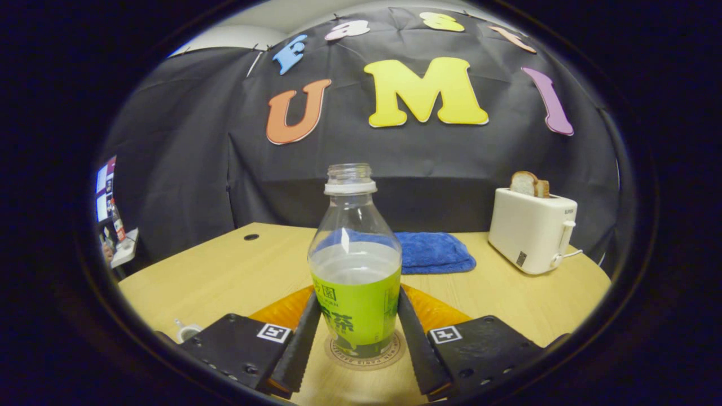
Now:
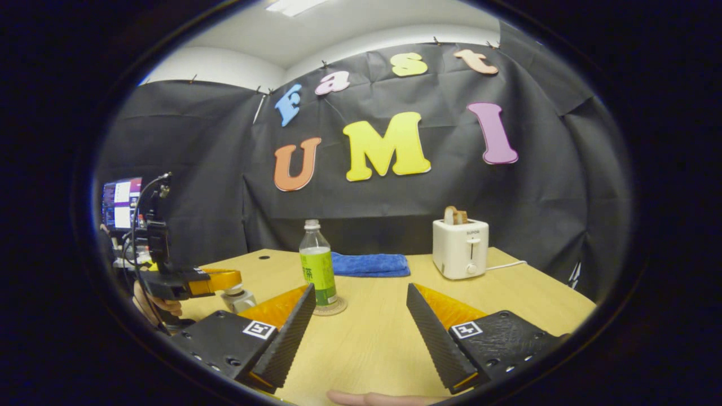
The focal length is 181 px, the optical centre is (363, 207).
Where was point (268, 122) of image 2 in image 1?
[263, 73]
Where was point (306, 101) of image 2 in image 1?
[312, 48]
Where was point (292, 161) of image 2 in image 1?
[291, 108]
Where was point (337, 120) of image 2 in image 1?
[355, 61]
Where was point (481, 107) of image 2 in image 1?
[534, 73]
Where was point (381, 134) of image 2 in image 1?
[419, 74]
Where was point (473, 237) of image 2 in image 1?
[568, 218]
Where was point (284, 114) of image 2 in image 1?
[284, 63]
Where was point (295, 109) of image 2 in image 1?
[298, 56]
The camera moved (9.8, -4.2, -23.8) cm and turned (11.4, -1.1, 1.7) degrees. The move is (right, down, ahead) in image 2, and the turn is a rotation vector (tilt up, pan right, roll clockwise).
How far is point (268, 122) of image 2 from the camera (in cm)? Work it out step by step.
Same point in image 1: (263, 73)
Lens distortion: too large to triangulate
Depth ≈ 112.4 cm
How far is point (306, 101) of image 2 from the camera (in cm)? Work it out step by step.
Same point in image 1: (312, 48)
Lens distortion: too large to triangulate
Depth ≈ 98.6 cm
